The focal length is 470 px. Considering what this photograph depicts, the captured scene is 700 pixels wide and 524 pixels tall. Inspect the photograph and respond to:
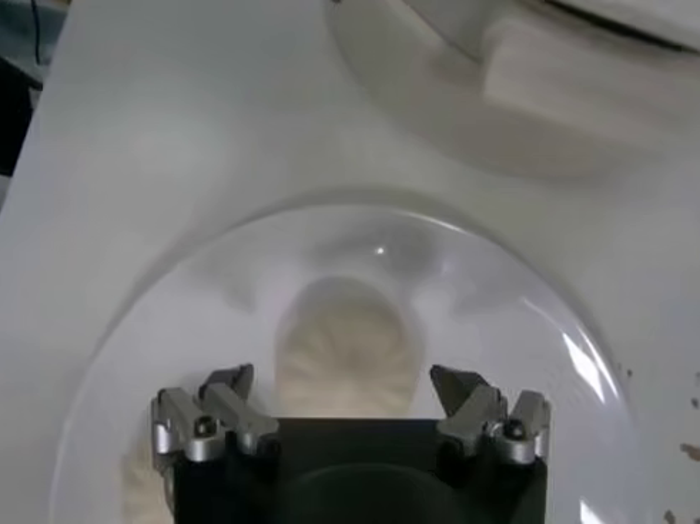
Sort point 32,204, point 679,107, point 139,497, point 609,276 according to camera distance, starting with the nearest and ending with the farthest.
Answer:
point 679,107 < point 139,497 < point 32,204 < point 609,276

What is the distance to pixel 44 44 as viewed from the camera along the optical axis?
881 mm

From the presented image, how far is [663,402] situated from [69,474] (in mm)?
353

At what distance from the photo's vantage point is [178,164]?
29.6 cm

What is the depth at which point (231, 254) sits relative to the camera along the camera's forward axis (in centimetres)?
26.7

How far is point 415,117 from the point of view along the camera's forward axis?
31.6 cm

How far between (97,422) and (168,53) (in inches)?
9.40

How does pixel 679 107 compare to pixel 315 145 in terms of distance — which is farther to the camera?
pixel 315 145

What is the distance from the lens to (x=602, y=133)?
0.19 meters

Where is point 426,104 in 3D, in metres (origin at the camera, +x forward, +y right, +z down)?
(0.314, 0.051, -0.105)

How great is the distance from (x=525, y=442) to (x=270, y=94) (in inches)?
10.17

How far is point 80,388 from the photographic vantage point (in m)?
0.24

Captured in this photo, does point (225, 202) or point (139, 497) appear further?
point (225, 202)

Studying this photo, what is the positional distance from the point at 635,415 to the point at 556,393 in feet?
0.19

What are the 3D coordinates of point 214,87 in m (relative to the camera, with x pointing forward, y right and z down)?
(0.308, -0.091, -0.117)

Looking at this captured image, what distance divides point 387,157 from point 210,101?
0.12m

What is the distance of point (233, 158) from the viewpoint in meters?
0.30

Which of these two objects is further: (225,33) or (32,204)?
(225,33)

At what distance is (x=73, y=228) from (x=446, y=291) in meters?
0.23

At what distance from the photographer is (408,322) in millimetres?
285

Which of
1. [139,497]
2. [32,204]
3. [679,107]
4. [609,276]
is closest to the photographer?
[679,107]

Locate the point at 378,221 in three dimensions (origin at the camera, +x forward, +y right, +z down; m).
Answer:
(0.277, 0.016, -0.024)

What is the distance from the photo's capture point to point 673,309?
12.38 inches
